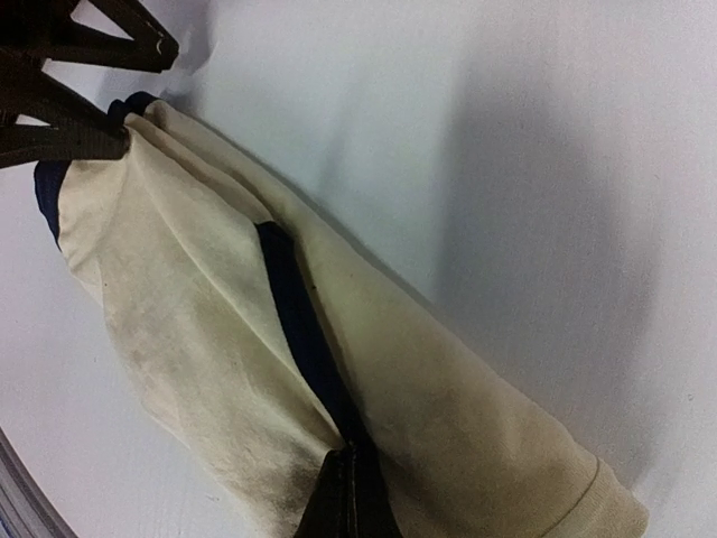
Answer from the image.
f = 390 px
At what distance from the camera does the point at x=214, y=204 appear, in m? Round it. I'd estimate 0.10 m.
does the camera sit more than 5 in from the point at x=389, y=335 nope
